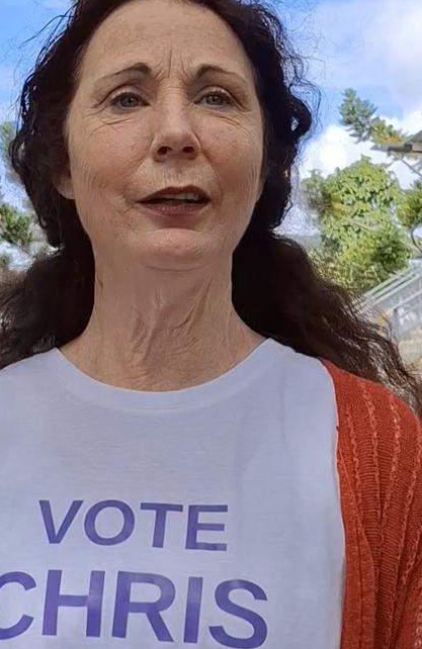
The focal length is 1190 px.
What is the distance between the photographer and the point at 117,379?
1735mm

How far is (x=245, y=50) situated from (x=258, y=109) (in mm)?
113

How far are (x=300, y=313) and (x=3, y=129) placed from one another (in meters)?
0.61

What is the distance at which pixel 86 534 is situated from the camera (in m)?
1.59

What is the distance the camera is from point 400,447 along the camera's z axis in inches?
65.2

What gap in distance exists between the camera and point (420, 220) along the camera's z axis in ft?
70.7

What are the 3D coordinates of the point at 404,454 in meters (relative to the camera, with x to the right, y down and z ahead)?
(0.26, 0.18, 1.65)

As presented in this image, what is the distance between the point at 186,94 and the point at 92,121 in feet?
0.47

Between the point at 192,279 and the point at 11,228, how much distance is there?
54.7ft

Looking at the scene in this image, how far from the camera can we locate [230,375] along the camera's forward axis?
1721mm

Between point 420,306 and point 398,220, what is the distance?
7443 millimetres

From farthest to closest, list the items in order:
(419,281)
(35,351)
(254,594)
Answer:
1. (419,281)
2. (35,351)
3. (254,594)

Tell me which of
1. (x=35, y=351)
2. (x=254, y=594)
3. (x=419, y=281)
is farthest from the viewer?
(x=419, y=281)

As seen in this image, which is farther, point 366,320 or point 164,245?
point 366,320

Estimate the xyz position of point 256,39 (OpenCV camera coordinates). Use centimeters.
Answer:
(7, -44, 183)

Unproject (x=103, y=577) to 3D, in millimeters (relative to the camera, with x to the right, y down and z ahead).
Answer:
(-139, 328, 1554)

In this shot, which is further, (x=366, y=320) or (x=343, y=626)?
(x=366, y=320)

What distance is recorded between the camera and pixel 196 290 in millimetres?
1715

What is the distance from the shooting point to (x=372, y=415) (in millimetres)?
1685

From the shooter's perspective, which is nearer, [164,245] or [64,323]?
[164,245]

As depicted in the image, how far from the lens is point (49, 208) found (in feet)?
6.47

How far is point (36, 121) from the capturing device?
1899 mm

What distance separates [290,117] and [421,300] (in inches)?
504
